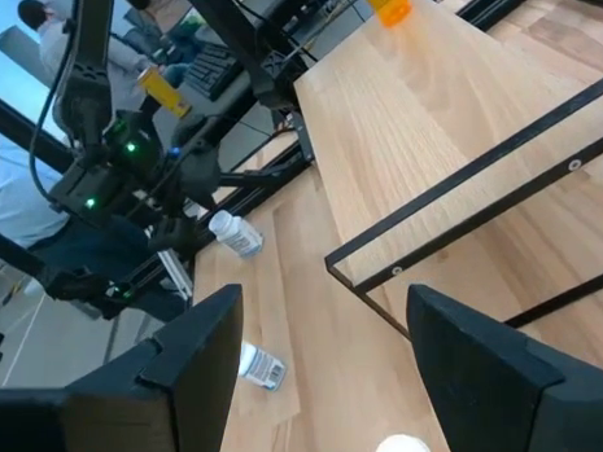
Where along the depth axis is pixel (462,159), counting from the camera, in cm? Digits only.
31.3
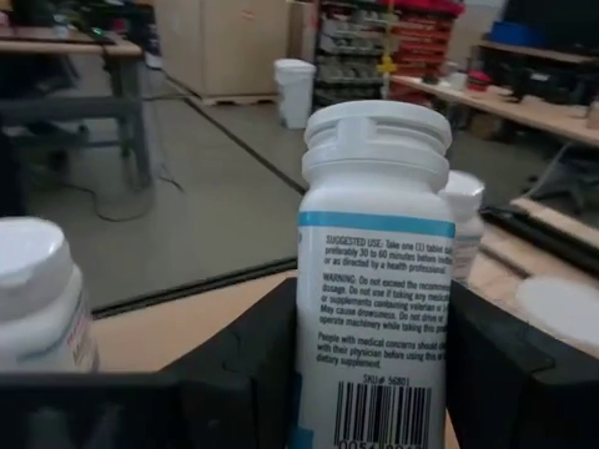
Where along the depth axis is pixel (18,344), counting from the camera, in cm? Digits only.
14.5
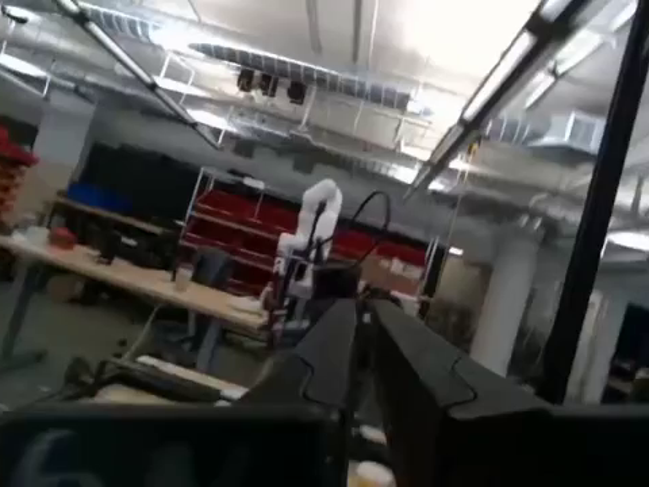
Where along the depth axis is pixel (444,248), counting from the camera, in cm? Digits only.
420.8
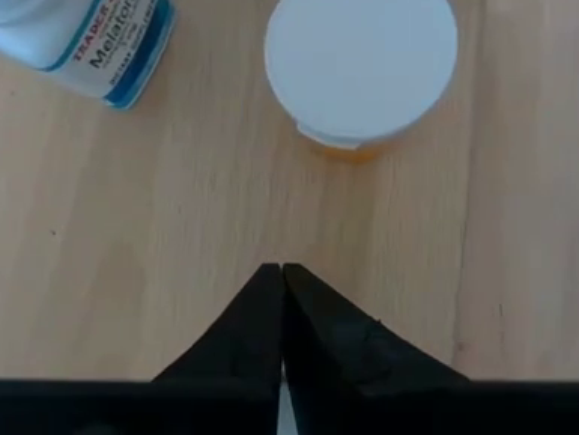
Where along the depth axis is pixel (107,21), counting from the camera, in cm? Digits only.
14.3
